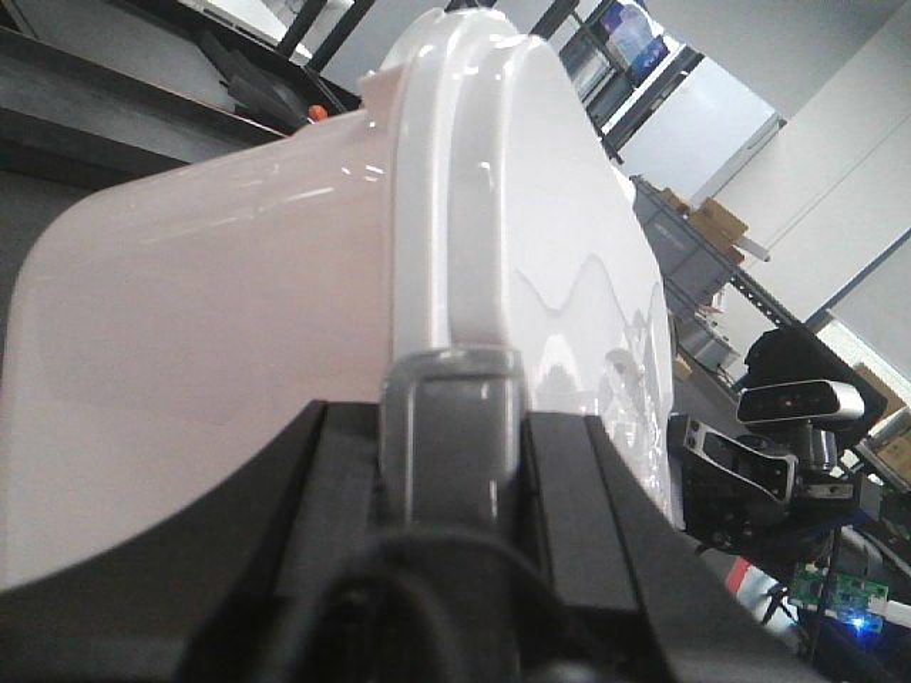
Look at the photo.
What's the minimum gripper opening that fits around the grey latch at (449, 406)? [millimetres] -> 19 millimetres
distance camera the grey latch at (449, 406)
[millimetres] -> 97 millimetres
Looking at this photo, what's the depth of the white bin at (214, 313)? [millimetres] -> 152 millimetres
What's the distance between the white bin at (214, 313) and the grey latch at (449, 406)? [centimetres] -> 7.6 centimetres
